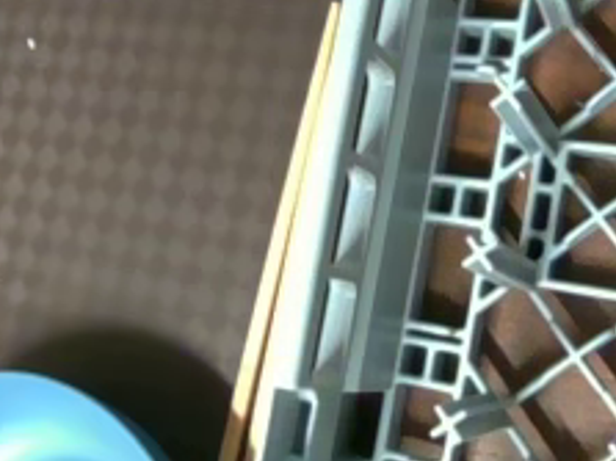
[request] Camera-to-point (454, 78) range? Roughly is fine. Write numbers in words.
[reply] Thirty-seven centimetres
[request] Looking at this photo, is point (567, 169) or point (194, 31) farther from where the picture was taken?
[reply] Point (194, 31)
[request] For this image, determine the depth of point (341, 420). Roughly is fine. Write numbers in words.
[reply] Thirty-three centimetres
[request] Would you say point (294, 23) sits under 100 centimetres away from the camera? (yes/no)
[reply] Yes
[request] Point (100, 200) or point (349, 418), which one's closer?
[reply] Point (349, 418)
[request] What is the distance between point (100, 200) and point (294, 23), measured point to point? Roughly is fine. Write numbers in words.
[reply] Thirteen centimetres
